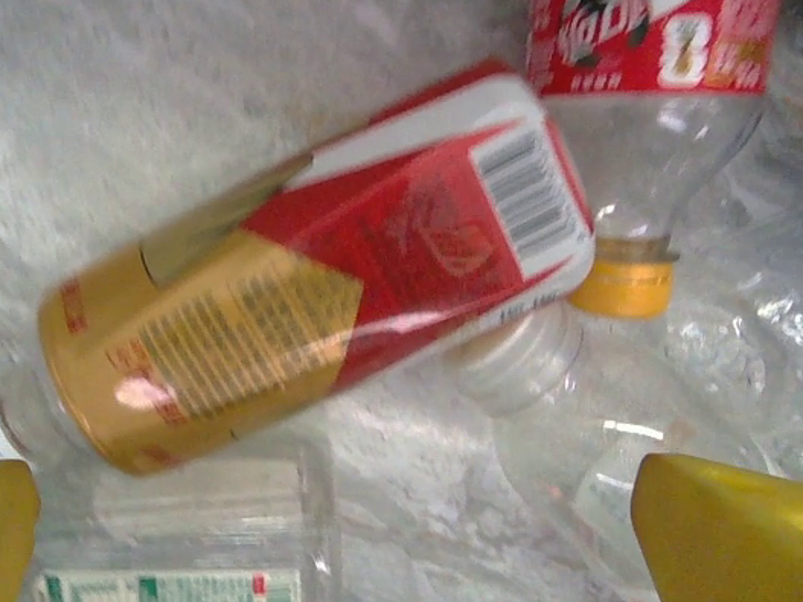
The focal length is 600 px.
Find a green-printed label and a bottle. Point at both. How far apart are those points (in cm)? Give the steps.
Green-printed label: pixel (79, 601), depth ≈ 16.4 cm
Bottle: pixel (581, 403), depth ≈ 17.6 cm
Gap across the image ≈ 15.3 cm
Depth gap = 17.6 - 16.4 = 1.2 cm
Straight-line distance = √(gap across the image² + depth gap²) = √(15.3² + 1.2²) = 15.3 cm
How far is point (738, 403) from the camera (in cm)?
22.8
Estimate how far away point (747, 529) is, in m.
0.069
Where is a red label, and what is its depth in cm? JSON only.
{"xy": [683, 22], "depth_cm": 13.8}
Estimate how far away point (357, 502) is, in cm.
22.9
